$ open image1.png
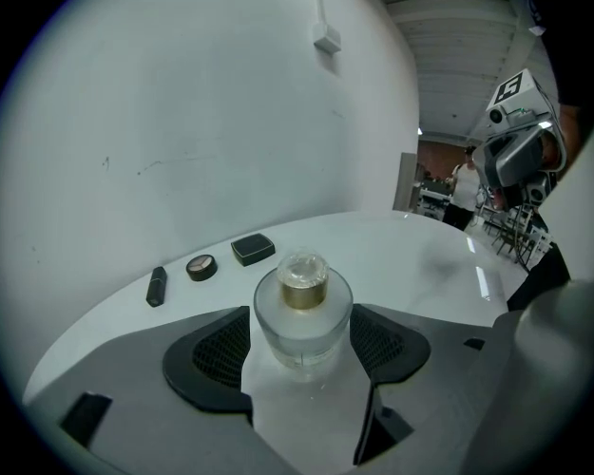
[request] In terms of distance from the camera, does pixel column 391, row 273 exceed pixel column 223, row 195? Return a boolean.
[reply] False
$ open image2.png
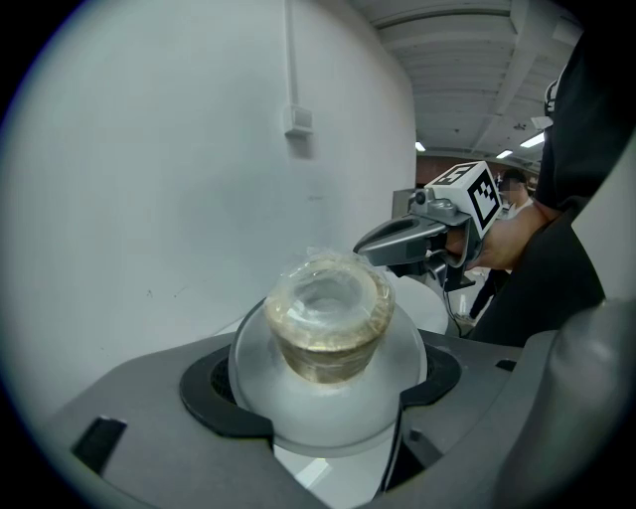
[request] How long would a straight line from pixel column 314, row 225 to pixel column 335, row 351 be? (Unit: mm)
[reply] Approx. 562 millimetres.
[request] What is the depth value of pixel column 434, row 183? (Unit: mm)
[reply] Approx. 171 millimetres.
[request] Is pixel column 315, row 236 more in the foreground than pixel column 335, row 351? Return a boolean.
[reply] False
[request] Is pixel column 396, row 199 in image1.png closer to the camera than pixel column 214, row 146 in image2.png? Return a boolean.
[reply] False
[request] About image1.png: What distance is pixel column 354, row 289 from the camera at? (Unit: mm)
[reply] Approx. 184 millimetres.
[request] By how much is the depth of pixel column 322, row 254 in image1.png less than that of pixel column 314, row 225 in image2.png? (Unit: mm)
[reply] 338 millimetres.
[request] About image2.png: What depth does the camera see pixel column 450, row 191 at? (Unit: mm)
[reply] Approx. 141 millimetres.
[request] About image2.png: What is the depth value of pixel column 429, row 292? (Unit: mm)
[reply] Approx. 486 millimetres.
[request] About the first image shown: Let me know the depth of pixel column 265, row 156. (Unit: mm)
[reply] Approx. 298 millimetres.
